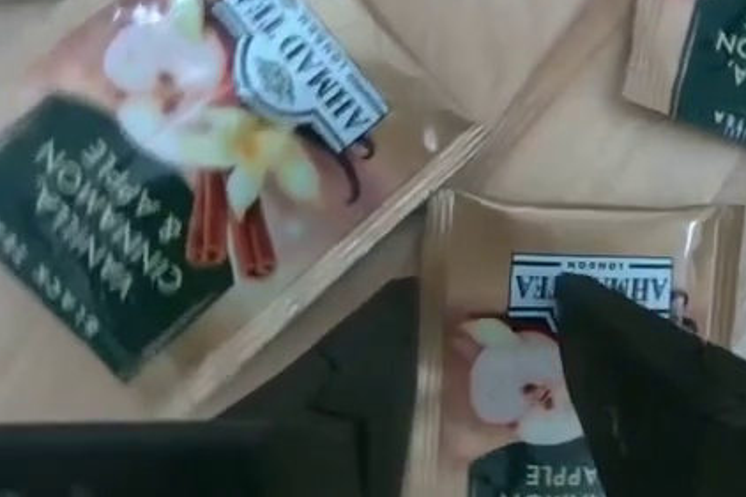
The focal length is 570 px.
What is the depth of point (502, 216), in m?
0.080
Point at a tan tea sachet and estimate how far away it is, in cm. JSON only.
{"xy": [190, 145], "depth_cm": 7.2}
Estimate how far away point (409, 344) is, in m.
0.082
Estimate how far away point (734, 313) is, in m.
0.086
